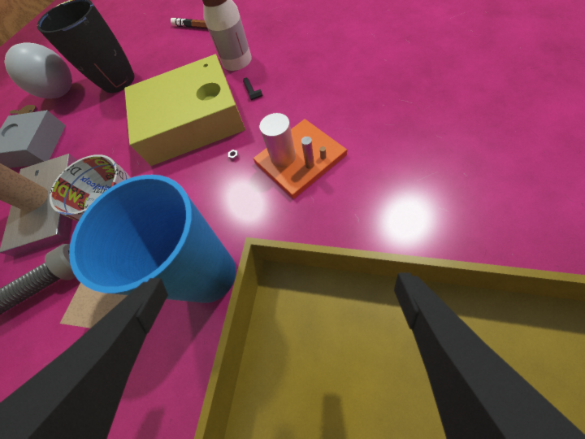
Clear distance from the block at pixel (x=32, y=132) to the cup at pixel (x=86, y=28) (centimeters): 6
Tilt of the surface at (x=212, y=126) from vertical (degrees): 0
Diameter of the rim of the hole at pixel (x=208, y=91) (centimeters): 3
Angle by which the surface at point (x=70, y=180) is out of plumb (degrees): 2
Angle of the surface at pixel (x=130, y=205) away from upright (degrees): 6
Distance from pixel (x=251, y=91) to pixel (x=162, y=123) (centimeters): 11
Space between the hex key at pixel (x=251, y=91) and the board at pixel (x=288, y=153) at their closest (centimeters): 7
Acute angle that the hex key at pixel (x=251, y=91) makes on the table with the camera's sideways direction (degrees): 70
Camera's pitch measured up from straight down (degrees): 27
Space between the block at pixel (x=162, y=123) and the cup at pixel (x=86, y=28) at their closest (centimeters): 6
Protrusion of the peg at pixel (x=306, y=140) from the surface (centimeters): 4
